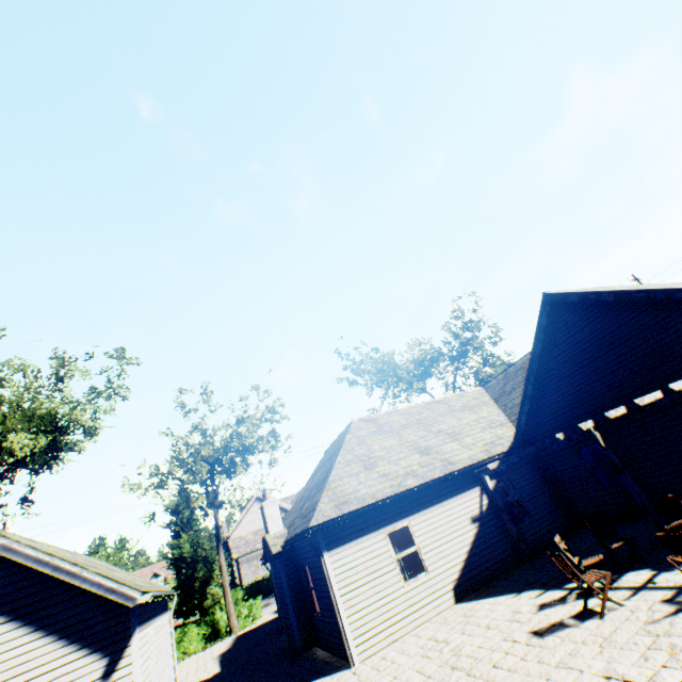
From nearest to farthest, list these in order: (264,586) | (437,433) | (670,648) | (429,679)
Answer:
(670,648), (429,679), (437,433), (264,586)

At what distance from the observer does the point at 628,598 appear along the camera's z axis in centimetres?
671

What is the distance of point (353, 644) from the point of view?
9.15m

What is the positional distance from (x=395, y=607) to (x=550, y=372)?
10.1m

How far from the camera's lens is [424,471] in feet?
42.1

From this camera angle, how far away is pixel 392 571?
10.5 meters

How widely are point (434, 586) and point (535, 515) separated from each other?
5303 millimetres

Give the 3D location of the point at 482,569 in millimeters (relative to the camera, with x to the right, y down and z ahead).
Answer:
(4687, 7588, 11320)

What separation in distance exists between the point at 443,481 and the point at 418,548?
2.39m

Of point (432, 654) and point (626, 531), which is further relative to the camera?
point (626, 531)

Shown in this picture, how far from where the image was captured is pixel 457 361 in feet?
124

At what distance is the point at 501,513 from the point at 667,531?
23.9ft

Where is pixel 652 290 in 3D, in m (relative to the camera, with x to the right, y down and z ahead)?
(9.19, -1.49, 10.05)

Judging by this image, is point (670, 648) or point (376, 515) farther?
point (376, 515)

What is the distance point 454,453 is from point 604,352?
21.5 ft

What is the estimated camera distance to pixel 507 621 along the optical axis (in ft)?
25.7

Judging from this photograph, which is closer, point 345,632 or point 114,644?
point 114,644

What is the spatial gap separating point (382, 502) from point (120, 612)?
7322mm

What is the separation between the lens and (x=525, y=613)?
25.9 ft

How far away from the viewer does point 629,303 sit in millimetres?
11016

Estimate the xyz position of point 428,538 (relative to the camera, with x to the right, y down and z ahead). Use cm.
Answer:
(293, 658, 1135)

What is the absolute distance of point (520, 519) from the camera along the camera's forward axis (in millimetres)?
13180

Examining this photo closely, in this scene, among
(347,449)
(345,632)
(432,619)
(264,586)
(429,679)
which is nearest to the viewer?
(429,679)
